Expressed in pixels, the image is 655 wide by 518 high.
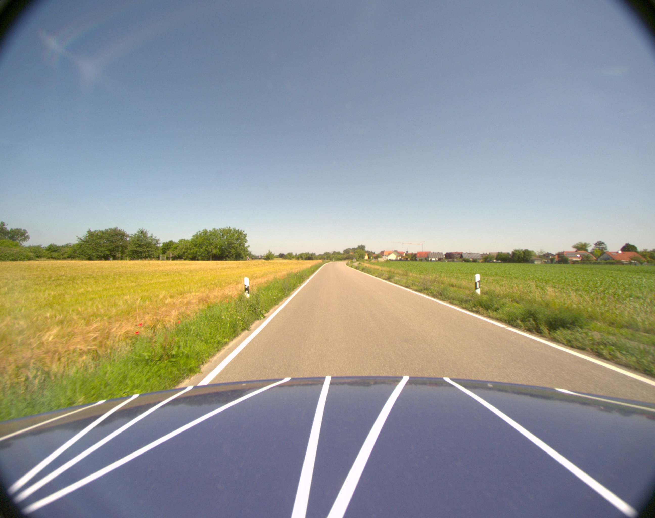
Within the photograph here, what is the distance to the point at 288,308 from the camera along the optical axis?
8040 mm

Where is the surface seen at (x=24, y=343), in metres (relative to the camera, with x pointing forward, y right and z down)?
(4.15, -5.49, 1.48)

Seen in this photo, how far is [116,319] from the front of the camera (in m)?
6.00

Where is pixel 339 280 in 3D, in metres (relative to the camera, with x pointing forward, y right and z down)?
(17.16, 0.81, 1.43)

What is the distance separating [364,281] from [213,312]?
12.0m

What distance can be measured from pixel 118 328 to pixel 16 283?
16.6 meters

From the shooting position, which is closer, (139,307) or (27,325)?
(27,325)

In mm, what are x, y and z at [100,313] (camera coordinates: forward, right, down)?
(6785, -6723, 1528)

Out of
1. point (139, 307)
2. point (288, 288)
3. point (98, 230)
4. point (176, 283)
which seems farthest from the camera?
point (98, 230)

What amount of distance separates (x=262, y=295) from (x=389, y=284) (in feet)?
28.1

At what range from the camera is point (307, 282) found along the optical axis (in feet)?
54.4

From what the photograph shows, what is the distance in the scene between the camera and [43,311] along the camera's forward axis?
7.76 metres

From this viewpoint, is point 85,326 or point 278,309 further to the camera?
point 278,309

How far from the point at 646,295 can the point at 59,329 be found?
99.3 ft

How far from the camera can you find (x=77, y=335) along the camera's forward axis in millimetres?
4655

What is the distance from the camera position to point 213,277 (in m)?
21.8

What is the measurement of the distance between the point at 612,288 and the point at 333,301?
24402 mm

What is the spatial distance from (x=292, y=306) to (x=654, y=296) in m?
25.0

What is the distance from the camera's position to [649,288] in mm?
17561

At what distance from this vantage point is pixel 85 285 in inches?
538

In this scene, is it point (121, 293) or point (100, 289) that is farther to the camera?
point (100, 289)

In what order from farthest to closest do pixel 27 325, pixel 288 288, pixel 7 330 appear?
1. pixel 288 288
2. pixel 27 325
3. pixel 7 330

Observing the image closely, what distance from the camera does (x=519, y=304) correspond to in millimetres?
10686
